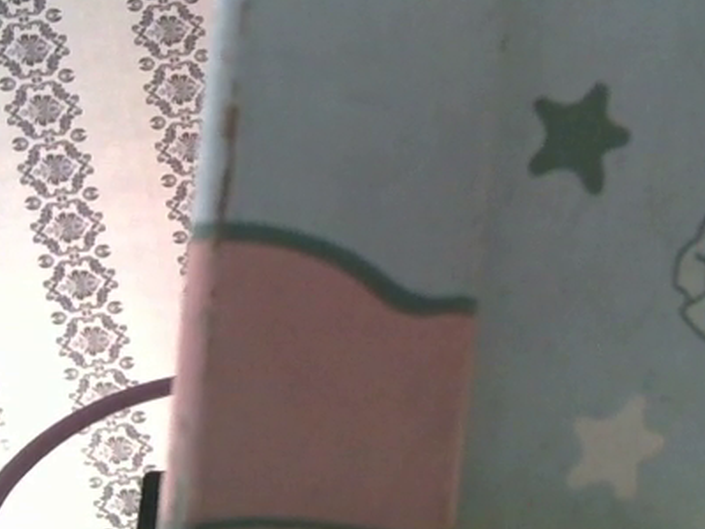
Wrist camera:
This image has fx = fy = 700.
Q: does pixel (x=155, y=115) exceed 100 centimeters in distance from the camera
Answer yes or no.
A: No
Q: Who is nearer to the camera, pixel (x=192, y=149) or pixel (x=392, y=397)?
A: Pixel (x=392, y=397)
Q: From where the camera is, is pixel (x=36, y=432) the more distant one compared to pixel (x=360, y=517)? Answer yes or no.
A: Yes
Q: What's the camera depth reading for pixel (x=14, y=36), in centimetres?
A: 69.4 centimeters
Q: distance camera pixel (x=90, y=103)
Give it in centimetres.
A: 70.9 centimeters
